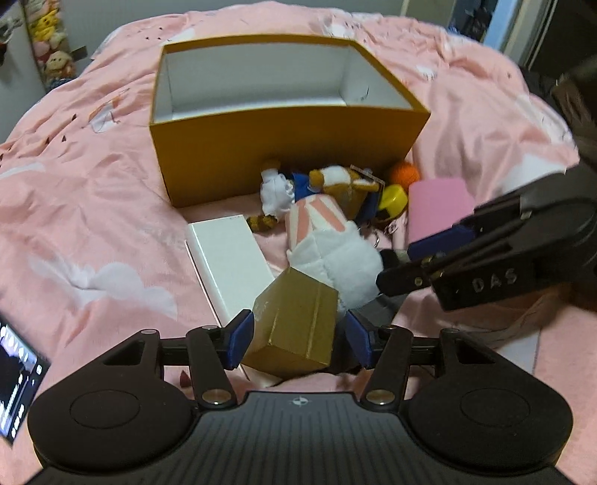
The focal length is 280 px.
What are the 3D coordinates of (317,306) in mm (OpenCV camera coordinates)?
(10, 37, 184)

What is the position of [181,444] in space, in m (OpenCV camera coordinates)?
(-0.025, 0.040, 0.044)

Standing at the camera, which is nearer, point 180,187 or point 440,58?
point 180,187

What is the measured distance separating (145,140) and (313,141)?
0.239 m

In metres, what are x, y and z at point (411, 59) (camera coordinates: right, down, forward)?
(0.306, -0.534, 0.601)

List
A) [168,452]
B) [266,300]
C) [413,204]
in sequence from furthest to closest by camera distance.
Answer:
[413,204], [266,300], [168,452]

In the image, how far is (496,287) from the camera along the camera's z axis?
105mm

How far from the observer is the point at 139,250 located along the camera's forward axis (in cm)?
21.8

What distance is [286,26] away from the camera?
467mm

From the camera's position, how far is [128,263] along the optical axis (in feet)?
0.688

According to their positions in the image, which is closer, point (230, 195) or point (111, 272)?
point (111, 272)

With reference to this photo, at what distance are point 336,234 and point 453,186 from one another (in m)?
0.174

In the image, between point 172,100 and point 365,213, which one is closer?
point 365,213

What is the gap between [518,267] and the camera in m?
0.095

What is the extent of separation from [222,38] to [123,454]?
0.436 m

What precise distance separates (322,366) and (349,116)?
0.755 ft

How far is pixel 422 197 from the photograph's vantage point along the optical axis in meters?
0.300

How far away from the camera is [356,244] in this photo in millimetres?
232

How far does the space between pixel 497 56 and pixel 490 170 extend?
0.549 m

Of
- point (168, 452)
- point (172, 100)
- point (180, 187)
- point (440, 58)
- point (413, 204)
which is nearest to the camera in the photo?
point (168, 452)

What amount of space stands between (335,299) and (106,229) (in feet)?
0.724

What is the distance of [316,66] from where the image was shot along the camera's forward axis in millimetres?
392

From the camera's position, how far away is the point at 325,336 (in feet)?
0.577
